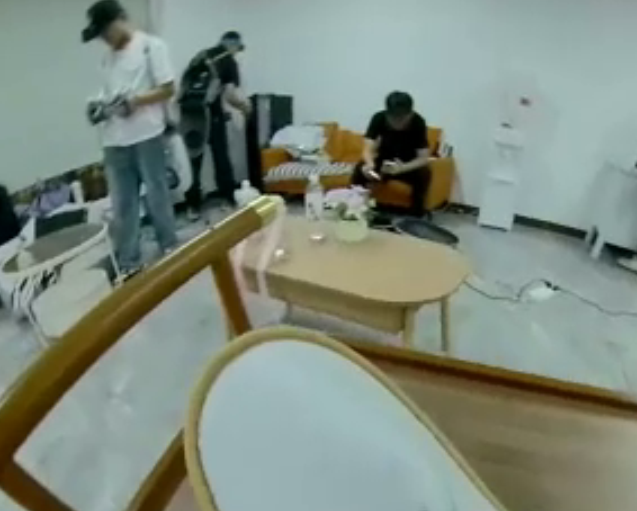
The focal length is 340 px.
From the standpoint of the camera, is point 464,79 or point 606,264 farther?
point 464,79

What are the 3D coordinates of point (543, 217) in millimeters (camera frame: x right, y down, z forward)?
(1963, -451, 2683)

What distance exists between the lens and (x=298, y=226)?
1.450m

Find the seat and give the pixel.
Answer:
(316, 437)

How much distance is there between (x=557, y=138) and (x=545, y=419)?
9.961 feet

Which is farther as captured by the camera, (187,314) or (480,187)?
(480,187)

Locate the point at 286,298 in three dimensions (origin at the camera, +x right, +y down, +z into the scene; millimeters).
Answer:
(-101, 132, 1111)

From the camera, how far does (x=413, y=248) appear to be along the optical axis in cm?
117.3

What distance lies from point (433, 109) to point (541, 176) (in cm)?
112.7

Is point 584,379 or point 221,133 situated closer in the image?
point 584,379

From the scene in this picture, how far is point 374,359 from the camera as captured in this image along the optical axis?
0.325 m

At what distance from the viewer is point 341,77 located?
334.5 cm

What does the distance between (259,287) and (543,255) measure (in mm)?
2097

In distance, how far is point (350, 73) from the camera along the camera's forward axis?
10.754ft

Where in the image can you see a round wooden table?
(368,278)

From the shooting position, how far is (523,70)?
243.2cm

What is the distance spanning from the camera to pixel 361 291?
0.925 m

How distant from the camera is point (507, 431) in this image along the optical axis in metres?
0.229

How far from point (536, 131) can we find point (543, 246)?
3.326 feet
